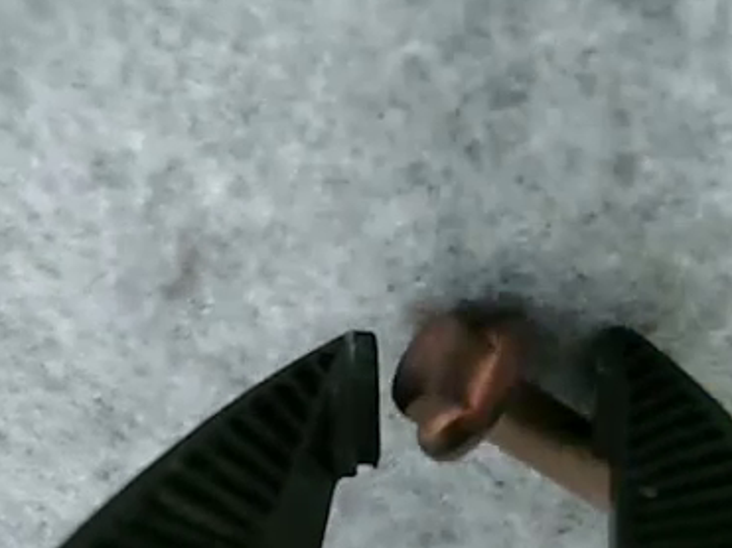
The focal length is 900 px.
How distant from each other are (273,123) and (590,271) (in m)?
0.044

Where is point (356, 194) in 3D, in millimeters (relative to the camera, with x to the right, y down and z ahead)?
(-1, -10, 114)

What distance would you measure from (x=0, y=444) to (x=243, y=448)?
84 millimetres

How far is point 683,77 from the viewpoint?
3.66 inches

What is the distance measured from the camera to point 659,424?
0.102 metres

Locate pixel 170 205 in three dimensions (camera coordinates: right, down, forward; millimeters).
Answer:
(-26, -9, 123)

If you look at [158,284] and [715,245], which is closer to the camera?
[715,245]

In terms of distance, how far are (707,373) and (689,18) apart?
5.1 cm

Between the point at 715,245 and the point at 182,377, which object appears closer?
the point at 715,245

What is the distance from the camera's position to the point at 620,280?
113 mm

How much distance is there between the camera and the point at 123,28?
0.347 feet

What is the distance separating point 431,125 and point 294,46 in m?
0.018

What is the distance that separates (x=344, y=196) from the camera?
0.115m

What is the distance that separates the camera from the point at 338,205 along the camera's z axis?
11.6 cm

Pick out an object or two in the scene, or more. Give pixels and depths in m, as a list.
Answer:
- bolt (452, 377): 0.111 m

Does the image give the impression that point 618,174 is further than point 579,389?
No

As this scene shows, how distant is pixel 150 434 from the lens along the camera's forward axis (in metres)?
0.158

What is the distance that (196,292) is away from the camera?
5.24 inches
